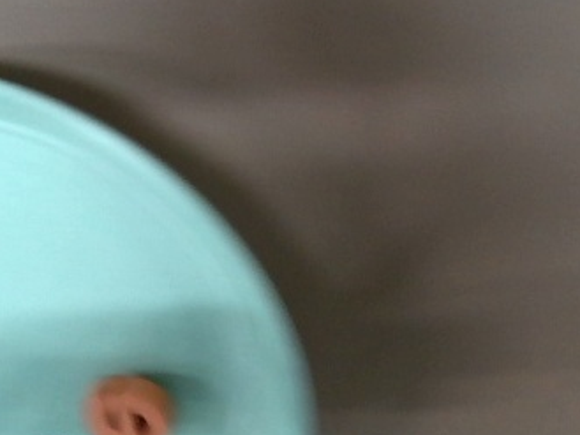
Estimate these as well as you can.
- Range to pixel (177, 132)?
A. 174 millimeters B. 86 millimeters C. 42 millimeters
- A
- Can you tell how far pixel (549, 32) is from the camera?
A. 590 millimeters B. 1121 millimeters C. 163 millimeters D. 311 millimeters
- C
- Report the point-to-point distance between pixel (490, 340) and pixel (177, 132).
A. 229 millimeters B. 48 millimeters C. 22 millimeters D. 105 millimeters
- D
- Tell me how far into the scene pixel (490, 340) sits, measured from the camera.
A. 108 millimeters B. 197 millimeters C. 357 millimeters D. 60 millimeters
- B
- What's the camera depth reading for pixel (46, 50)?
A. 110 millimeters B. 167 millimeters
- B
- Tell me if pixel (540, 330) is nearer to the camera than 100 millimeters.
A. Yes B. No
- B
